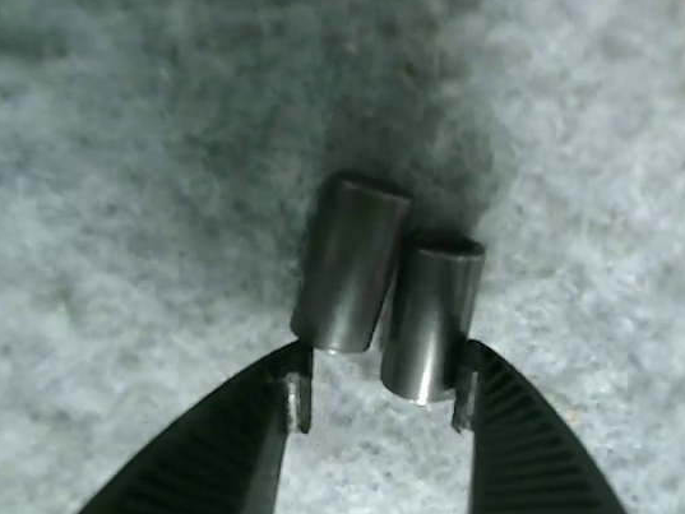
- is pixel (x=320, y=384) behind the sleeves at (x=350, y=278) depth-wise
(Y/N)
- Y.
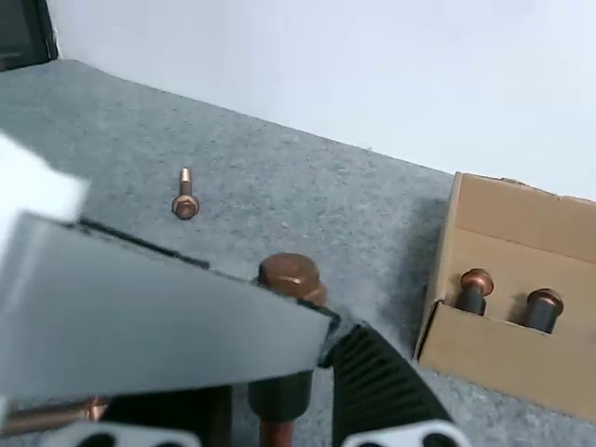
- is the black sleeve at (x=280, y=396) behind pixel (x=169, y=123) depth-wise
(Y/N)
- N.
